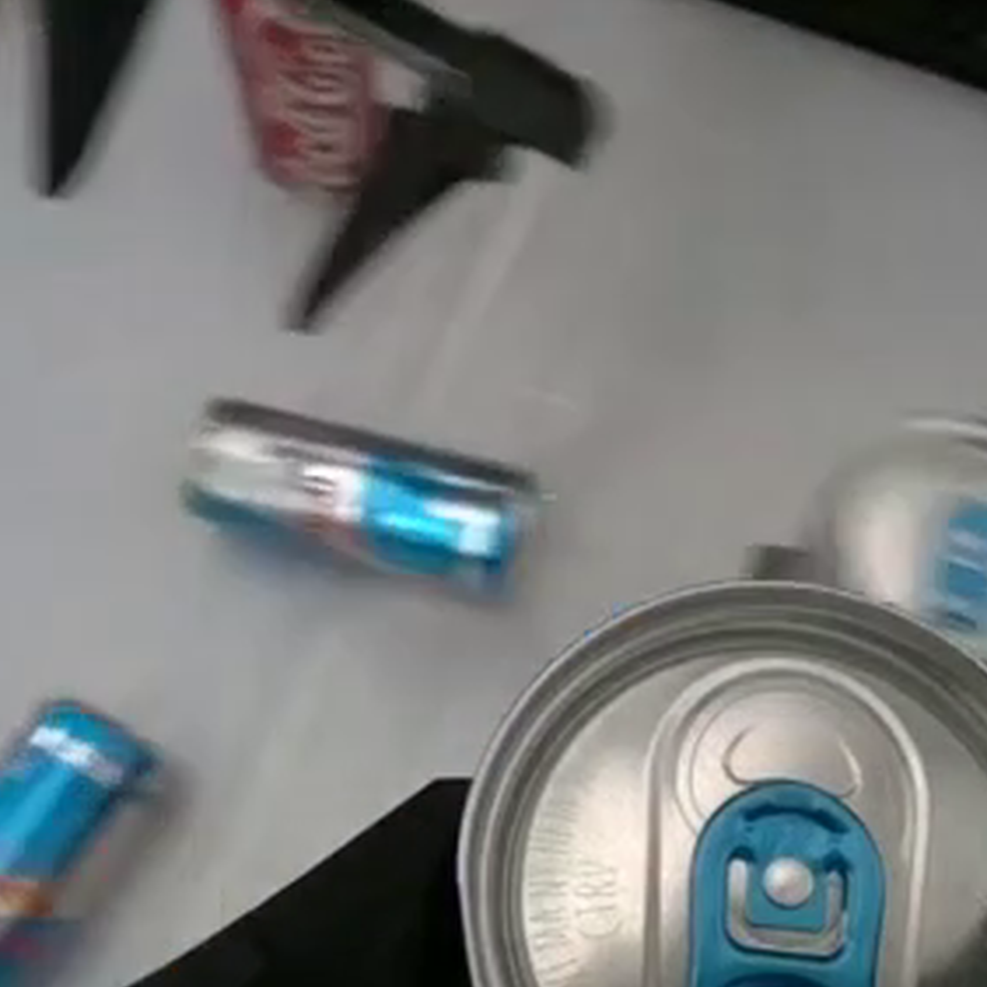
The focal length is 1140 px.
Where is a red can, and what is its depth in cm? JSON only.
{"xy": [306, 61], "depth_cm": 46.9}
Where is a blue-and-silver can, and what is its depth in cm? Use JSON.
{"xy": [421, 512], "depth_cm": 43.6}
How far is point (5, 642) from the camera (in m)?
0.45
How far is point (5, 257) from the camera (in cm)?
51.5
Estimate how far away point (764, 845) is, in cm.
9.0
